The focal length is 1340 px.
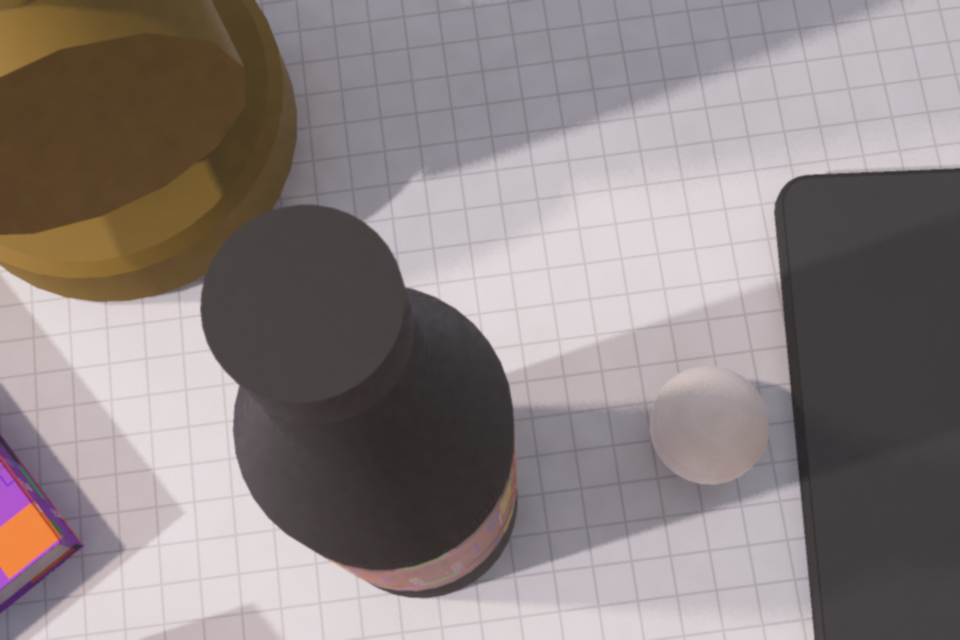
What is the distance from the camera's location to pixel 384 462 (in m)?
0.245

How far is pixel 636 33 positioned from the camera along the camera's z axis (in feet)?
1.499

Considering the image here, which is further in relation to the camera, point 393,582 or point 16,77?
point 393,582

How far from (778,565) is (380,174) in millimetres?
179

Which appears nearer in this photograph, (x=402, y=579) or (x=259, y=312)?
(x=259, y=312)

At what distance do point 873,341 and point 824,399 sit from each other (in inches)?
0.97

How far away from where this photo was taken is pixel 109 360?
43.3 cm

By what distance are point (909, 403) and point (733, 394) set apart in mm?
63

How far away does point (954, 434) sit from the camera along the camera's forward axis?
0.410 metres

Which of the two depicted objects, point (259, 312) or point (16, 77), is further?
point (16, 77)

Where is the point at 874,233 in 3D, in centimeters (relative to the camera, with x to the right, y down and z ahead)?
(12.6, -2.8, 42.7)

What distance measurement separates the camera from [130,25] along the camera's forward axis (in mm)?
312

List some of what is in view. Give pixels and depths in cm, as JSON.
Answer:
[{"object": "bottle", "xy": [362, 403], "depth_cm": 20.3}]

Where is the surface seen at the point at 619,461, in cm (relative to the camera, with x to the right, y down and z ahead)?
(4.4, 4.4, 42.0)

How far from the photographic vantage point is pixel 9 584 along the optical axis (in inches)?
15.91

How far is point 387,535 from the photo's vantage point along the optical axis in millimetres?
268

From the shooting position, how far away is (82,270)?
40.7 cm

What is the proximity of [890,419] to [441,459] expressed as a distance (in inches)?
8.07
